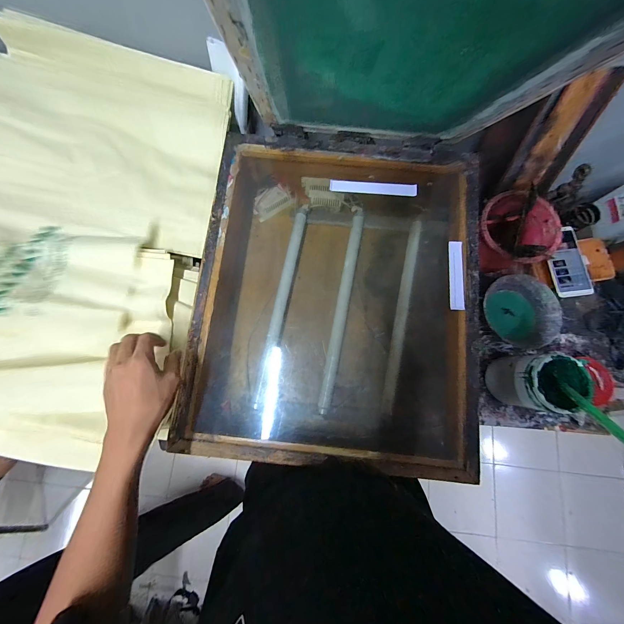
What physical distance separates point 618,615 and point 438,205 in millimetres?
1672

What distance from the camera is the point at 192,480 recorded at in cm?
123.6

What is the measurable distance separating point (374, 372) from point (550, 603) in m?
1.471

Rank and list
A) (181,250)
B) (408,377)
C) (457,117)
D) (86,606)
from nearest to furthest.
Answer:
(86,606) → (457,117) → (181,250) → (408,377)

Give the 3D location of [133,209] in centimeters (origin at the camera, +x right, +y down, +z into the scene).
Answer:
(-33.3, -19.0, 50.1)

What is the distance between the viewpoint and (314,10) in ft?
0.733

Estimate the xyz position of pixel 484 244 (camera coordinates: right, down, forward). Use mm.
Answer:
(343, -132, 538)

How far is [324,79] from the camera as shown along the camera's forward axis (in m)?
0.332

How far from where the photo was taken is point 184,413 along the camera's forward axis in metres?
0.441

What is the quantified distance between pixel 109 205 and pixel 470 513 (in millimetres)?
1699

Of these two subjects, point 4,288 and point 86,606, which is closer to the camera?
point 86,606

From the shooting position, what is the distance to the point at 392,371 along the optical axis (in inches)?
21.22

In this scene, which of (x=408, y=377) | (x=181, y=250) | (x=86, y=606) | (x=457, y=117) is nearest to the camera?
(x=86, y=606)

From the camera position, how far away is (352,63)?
0.943 ft

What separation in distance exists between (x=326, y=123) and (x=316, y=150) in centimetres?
5.5

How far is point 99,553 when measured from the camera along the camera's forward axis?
0.269m

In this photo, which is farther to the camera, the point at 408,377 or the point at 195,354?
the point at 408,377

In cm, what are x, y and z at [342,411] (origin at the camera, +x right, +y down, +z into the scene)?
(6.2, 20.3, 54.6)

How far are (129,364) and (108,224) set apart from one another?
1.001 feet

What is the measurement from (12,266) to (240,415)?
446 millimetres

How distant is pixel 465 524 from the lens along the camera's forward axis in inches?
46.60

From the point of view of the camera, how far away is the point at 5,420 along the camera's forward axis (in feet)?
1.358

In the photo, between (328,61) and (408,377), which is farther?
(408,377)
